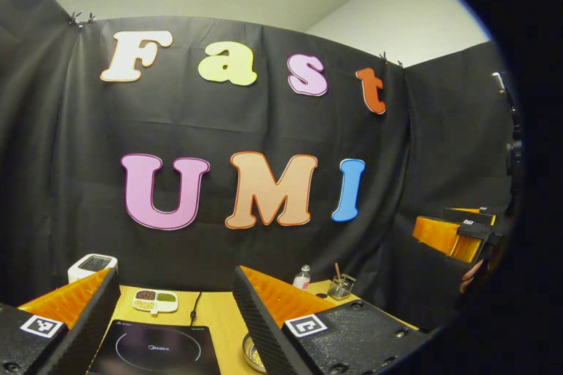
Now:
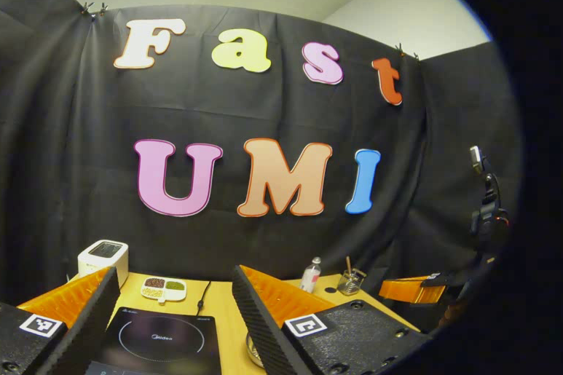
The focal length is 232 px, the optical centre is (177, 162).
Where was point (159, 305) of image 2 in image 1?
[151, 317]
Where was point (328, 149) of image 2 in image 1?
[313, 160]
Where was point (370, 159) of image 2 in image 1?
[355, 168]
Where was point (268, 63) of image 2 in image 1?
[254, 76]
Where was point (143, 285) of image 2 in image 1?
[134, 297]
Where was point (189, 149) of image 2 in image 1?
[176, 163]
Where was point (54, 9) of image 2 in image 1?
[42, 18]
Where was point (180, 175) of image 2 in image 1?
[168, 189]
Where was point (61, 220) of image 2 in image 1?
[49, 235]
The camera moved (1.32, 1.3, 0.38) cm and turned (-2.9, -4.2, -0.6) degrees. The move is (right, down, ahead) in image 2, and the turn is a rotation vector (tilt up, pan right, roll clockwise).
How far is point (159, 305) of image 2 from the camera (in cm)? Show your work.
In image 1: (151, 317)
Lens distortion: too large to triangulate
Depth ≈ 59.3 cm
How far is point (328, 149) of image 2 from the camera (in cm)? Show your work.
In image 1: (313, 160)
Lens distortion: too large to triangulate
Depth ≈ 71.7 cm
